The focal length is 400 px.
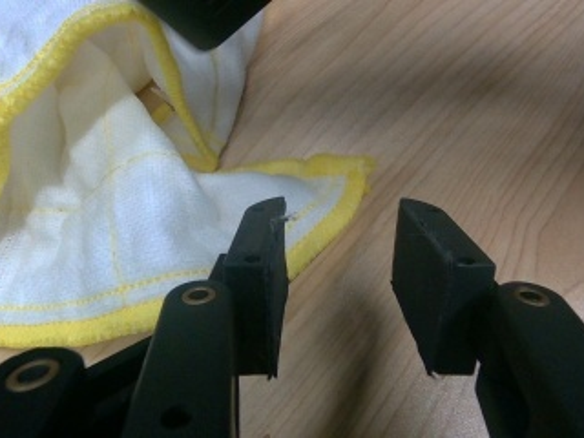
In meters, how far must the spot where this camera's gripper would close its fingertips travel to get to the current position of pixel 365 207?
0.03

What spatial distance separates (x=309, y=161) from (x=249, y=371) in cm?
8.4

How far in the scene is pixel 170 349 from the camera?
55 millimetres

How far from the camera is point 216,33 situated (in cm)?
9.5

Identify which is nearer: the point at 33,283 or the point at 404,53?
the point at 33,283

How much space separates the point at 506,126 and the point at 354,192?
7.1 centimetres

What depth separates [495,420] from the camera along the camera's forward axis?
0.215ft

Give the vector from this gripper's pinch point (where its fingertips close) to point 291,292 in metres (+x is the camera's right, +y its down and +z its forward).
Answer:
(-0.014, 0.015, 0.008)

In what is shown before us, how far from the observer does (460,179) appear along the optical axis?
138mm

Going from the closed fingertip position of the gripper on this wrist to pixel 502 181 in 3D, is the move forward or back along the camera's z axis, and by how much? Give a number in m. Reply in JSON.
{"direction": "forward", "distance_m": 0.023}

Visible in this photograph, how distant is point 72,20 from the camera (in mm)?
99

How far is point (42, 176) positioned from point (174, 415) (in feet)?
0.37

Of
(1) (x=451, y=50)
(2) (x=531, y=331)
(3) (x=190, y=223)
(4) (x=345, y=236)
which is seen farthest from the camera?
(1) (x=451, y=50)

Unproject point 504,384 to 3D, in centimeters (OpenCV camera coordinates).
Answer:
(3.6, 2.8, 6.5)

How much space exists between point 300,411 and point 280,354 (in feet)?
0.05

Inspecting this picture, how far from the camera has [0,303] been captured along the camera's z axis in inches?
4.80

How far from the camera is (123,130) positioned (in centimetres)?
12.0

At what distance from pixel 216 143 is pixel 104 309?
72 mm

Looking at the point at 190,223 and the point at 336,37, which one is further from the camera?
the point at 336,37

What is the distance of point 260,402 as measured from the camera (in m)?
0.11

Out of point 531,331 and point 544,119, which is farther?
point 544,119

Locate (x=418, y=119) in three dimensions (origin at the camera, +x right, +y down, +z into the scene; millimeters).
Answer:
(50, -39, 154)

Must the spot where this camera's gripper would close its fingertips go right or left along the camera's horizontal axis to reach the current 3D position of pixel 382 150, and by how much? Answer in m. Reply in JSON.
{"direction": "right", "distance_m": 0.021}

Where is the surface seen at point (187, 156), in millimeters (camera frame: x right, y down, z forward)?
(-39, -23, 147)

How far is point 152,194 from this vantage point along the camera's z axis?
0.353 feet

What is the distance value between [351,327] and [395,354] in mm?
14

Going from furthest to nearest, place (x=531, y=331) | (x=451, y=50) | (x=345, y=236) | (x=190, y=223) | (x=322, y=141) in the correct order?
1. (x=451, y=50)
2. (x=322, y=141)
3. (x=345, y=236)
4. (x=190, y=223)
5. (x=531, y=331)
